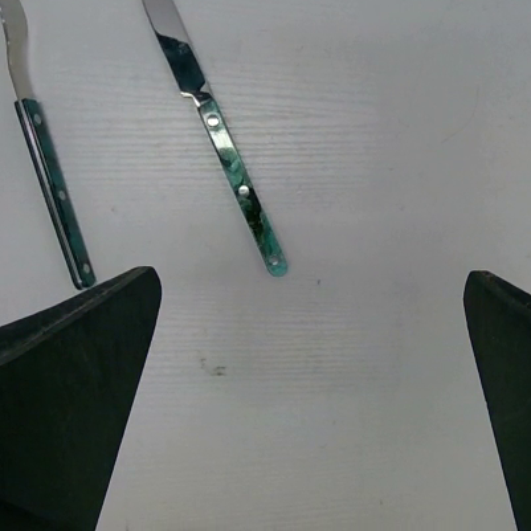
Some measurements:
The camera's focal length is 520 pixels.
Input: Counting the green-handled knife at (x=211, y=121) and the matching fork at (x=39, y=147), how many lie further left in the image than the matching fork at (x=39, y=147): one or none?
Output: None
Input: Is the matching fork at (x=39, y=147) less or more of a hazard to an arm working on the right side of the view than to one on the left?
Output: Less
